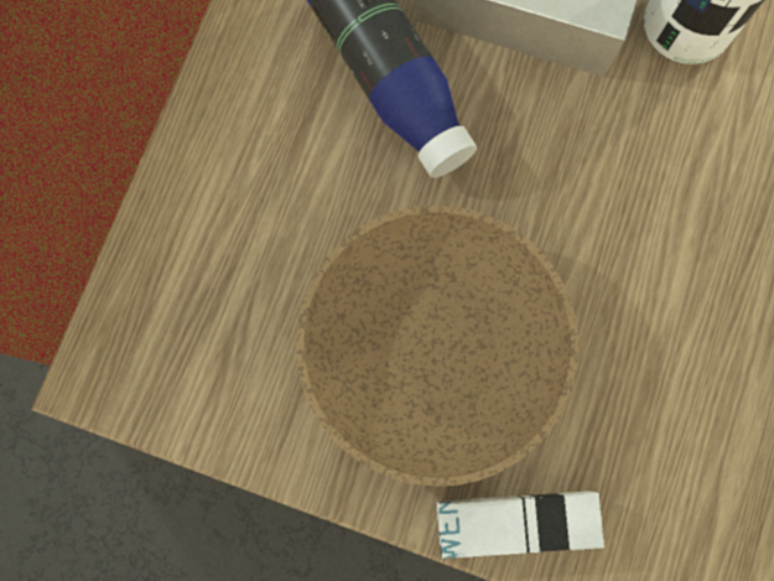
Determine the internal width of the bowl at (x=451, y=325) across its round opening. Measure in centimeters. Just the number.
13.5
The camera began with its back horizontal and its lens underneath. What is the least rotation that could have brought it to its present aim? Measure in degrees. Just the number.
11
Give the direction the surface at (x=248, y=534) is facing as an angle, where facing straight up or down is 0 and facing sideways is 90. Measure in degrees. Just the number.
0
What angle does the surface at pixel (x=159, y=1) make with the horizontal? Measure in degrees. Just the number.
90
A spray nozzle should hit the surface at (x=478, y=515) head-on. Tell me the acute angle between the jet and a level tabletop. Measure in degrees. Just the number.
90
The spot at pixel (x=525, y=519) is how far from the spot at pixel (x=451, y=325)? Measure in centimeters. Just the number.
11.0
